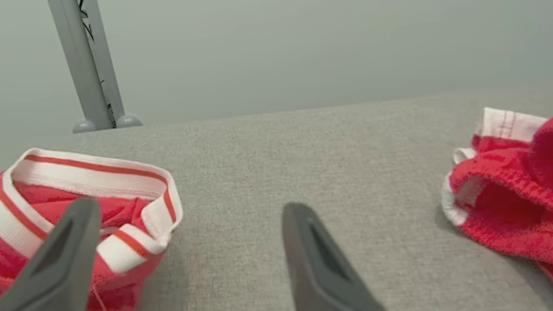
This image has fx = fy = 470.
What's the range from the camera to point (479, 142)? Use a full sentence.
In this image, the depth of point (479, 142) is roughly 11.5 inches.

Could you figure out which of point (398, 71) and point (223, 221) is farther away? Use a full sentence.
Seen from the camera, of point (398, 71) and point (223, 221) the further one is point (398, 71).

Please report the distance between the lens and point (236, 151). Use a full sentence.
Point (236, 151) appears at a camera distance of 13.4 inches.

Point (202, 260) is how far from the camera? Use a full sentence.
Measured from the camera, point (202, 260) is 9.4 inches away.

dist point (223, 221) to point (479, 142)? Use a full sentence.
Between point (223, 221) and point (479, 142), the distance is 6.1 inches.

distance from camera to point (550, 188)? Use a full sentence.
The distance from the camera to point (550, 188) is 9.8 inches.

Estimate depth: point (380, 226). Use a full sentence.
The distance between the lens and point (380, 226) is 10.3 inches.

